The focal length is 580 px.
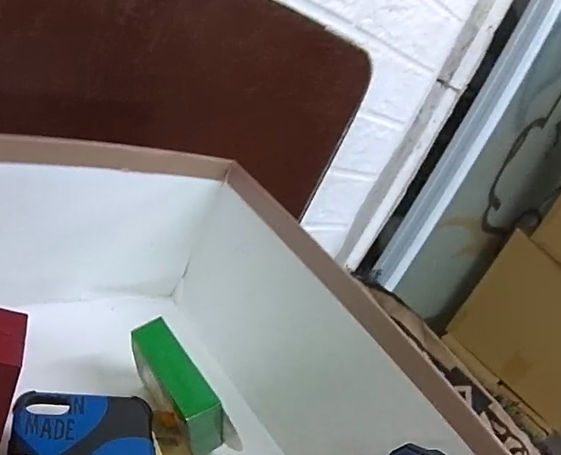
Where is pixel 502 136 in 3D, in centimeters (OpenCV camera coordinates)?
(36.6, -15.9, 91.3)

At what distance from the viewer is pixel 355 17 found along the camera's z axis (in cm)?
53.2

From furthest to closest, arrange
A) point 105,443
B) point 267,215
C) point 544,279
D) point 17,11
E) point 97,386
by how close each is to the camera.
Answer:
point 544,279 → point 267,215 → point 97,386 → point 17,11 → point 105,443

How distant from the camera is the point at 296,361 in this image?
347mm

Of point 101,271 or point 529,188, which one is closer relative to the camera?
point 101,271

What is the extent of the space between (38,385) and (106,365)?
50 millimetres

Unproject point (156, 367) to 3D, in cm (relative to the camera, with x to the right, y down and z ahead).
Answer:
(-6.4, 7.1, 28.9)

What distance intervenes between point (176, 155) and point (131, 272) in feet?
0.301

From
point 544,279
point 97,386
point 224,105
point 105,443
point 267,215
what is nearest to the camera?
point 105,443

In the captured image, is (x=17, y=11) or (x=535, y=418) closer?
(x=17, y=11)

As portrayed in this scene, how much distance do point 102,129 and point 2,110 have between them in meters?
0.072

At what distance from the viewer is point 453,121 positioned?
789 millimetres

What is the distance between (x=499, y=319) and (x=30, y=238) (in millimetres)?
1069

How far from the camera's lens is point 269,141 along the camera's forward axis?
1.568 feet

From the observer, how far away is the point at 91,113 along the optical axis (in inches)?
13.73

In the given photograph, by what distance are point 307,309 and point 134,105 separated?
0.172 metres

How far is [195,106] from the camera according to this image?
0.404m

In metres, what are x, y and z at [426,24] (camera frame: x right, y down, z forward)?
(0.166, -0.232, 0.621)

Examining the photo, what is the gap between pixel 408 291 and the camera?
1029mm

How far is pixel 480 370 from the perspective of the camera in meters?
1.186

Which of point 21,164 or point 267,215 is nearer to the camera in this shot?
point 21,164

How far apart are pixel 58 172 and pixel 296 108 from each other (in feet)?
0.751

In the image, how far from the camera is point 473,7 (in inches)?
26.20
